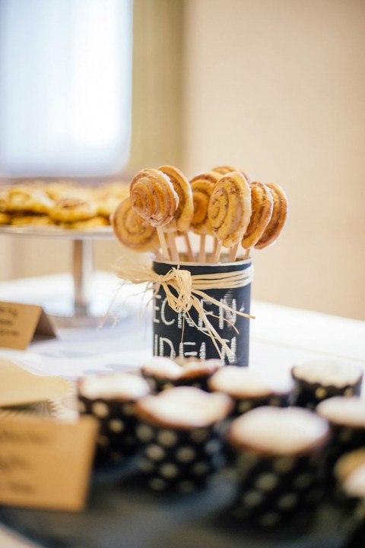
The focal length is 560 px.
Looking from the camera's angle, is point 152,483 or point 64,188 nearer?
point 152,483

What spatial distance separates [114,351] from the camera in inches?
39.6

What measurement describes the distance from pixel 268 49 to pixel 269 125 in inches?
15.8

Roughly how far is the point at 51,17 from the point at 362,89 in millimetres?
1884

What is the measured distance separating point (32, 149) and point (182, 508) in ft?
11.1

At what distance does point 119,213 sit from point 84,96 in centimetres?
276

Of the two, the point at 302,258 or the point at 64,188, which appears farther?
the point at 302,258

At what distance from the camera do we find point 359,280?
288cm

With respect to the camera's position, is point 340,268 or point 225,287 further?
point 340,268

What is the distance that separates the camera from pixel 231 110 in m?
3.23

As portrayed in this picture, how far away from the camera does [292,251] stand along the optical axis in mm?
3068

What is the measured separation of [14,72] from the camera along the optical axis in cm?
346

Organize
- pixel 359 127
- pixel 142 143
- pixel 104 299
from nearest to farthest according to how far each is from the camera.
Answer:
pixel 104 299, pixel 359 127, pixel 142 143

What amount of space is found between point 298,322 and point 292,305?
6.41 ft

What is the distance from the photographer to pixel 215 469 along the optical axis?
46cm

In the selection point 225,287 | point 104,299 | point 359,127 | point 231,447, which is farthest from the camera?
point 359,127

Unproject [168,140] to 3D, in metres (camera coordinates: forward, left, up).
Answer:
(3.33, 0.08, 0.80)

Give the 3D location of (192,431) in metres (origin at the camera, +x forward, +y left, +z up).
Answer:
(0.43, -0.01, -0.12)

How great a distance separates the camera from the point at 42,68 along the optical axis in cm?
343

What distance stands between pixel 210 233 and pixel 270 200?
0.44 feet

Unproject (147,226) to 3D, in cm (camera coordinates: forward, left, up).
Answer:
(88, 6, 8)

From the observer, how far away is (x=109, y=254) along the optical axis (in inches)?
138

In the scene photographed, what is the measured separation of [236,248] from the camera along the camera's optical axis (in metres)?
0.82
